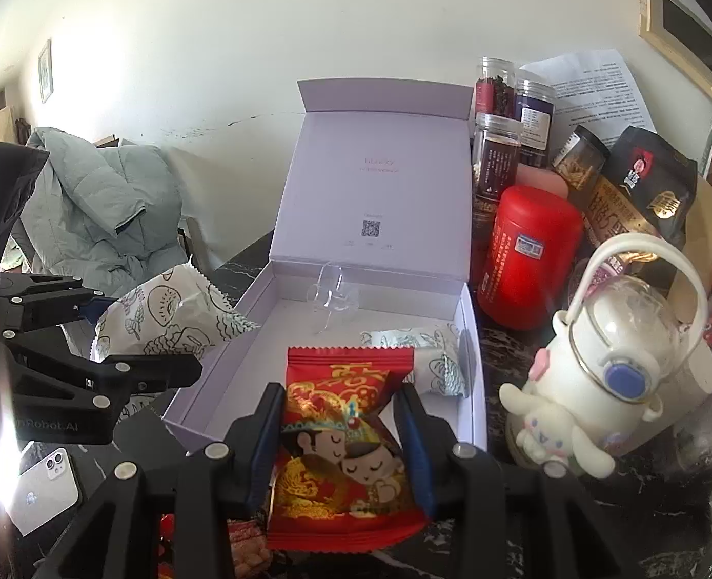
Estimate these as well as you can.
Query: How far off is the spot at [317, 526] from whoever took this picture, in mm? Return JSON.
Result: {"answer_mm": 75}
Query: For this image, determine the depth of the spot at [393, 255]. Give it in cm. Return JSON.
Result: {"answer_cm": 33.6}
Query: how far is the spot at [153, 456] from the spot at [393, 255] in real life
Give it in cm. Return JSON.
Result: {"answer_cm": 31.2}
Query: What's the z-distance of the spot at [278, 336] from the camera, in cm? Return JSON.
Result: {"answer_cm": 33.1}
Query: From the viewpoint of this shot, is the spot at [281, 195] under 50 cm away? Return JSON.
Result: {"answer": false}
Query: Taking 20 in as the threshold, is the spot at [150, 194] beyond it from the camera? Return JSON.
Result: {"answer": true}
